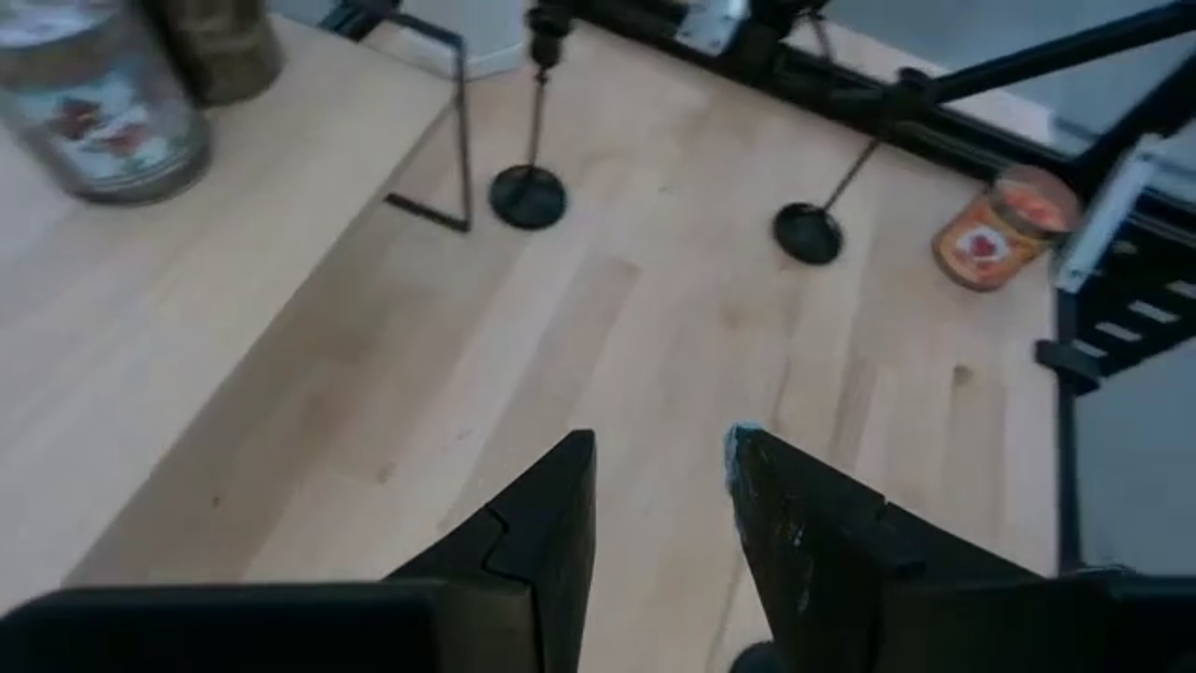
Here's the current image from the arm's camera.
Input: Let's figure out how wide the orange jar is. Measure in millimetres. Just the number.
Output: 71
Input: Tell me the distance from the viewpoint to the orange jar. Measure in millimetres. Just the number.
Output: 505
